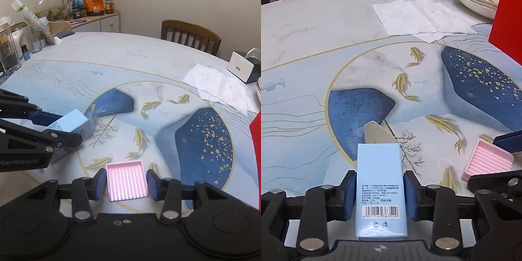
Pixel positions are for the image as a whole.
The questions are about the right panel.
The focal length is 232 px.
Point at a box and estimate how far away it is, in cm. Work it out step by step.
Location: (380, 181)
Edges: (357, 180), (403, 180)
Size in the image = 403 - 357 = 46 px
True size ≈ 2.9 cm
Distance from the camera = focal length × true size / size in the image = 232 × 2.9 / 46 = 14.6 cm
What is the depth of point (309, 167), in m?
0.187
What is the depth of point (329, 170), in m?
0.186
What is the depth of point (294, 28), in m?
0.361
